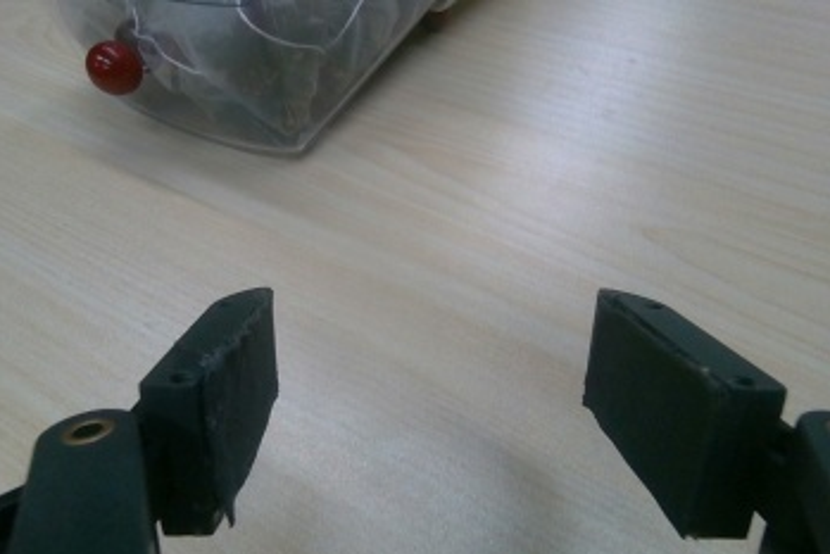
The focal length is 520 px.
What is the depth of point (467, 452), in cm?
12.7
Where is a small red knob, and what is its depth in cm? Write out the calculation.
Position in the image: (112, 65)
Edges: (114, 41), (114, 93)
Apparent span = 93 − 41 = 52 px
Actual span ≈ 1.7 cm
Depth = focal length × actual span / apparent span = 520 × 1.7 / 52 = 17.0 cm
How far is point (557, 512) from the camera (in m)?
0.119
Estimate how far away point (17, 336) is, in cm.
14.7
